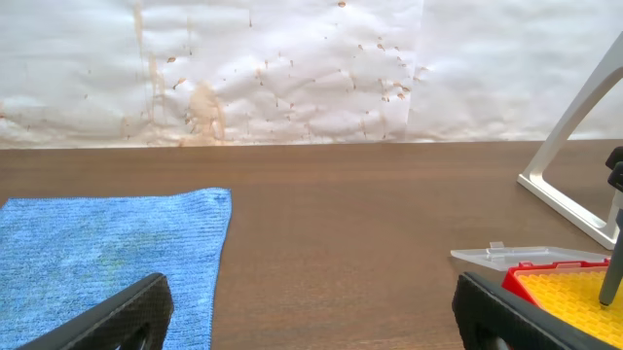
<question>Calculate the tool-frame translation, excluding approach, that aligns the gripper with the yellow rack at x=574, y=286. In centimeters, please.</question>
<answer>20.6cm to the right, 11.5cm down</answer>
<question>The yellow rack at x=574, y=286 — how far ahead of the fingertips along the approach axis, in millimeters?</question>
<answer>126mm</answer>
